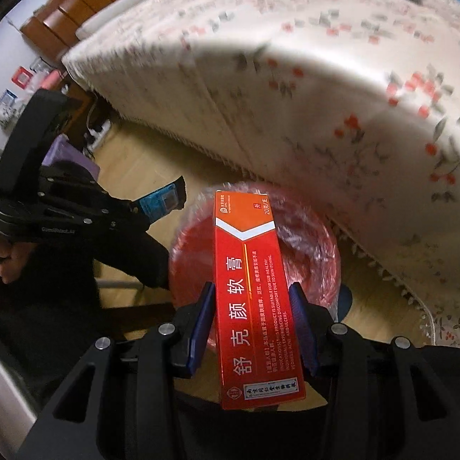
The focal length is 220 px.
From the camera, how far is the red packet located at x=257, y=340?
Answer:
9.5 centimetres
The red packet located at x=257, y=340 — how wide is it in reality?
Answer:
3.9 centimetres
